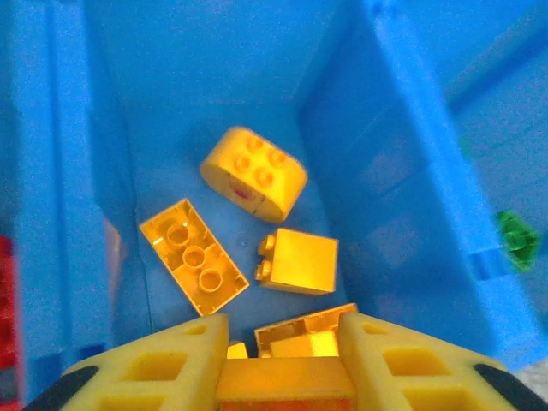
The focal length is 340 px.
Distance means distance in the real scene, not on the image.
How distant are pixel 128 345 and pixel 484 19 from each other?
11.28 inches

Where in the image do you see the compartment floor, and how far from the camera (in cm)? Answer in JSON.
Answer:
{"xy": [171, 128], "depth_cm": 23.7}

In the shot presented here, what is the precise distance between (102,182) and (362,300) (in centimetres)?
16.4

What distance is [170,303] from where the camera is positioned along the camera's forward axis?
197mm

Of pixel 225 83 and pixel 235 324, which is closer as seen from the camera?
pixel 235 324

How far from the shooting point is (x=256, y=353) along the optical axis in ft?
0.668

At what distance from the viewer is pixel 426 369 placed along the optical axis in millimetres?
69

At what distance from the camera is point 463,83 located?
0.294 meters

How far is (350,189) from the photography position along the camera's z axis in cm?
21.3

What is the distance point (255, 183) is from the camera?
7.90 inches

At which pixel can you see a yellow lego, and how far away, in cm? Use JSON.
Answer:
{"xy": [282, 381], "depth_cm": 7.7}

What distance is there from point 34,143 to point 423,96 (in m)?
0.158

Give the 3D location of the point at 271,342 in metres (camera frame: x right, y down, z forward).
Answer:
(-0.004, 0.076, 0.188)

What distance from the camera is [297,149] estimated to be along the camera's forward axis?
0.259 m

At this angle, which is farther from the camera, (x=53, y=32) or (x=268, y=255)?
(x=268, y=255)

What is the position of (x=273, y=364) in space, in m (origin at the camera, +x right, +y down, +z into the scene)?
(-0.001, 0.039, 0.082)

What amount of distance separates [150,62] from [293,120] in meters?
0.112

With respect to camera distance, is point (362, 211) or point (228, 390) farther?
point (362, 211)

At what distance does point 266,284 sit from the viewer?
0.673ft
